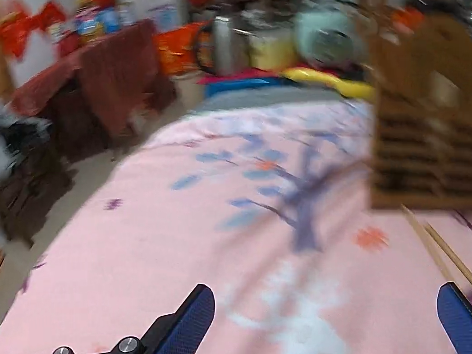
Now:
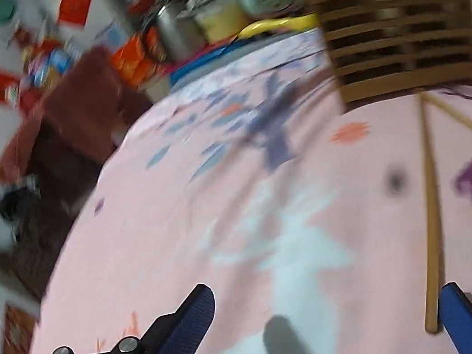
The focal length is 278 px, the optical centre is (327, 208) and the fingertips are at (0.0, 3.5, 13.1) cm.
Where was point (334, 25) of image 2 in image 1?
[387, 142]
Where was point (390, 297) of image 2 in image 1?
out of view
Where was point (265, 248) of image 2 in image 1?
[280, 324]
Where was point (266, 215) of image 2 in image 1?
[286, 296]
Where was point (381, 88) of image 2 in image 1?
[406, 202]
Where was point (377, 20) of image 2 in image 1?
[425, 145]
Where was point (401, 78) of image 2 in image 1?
[426, 199]
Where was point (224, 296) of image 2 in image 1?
[236, 351]
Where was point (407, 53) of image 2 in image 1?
[439, 179]
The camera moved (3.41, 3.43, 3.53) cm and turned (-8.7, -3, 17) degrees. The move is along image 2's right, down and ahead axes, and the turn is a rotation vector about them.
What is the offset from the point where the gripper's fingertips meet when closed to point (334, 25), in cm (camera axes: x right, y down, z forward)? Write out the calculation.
Same point in image 1: (387, 142)
Lens distortion: too large to triangulate
Depth ≈ 18.3 cm
Right of the camera ≈ 0.6 cm
Down from the camera ≈ -14.4 cm
Offset = (right, down, depth) - fingertips = (0.6, -14.4, 18.3) - (0.0, 3.5, 13.1) = (0.6, -17.9, 5.2) cm
Would closing now pinch that exact spot? no
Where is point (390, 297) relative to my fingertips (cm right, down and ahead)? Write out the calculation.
Same point in image 1: out of view, so can't triangulate
Depth ≈ 12.3 cm
Right of the camera ≈ 3.0 cm
Down from the camera ≈ 4.2 cm
Offset = (right, down, depth) - fingertips = (3.0, 4.2, 12.3) - (0.0, 3.5, 13.1) = (3.0, 0.7, -0.8) cm
Would closing now pinch that exact spot? maybe
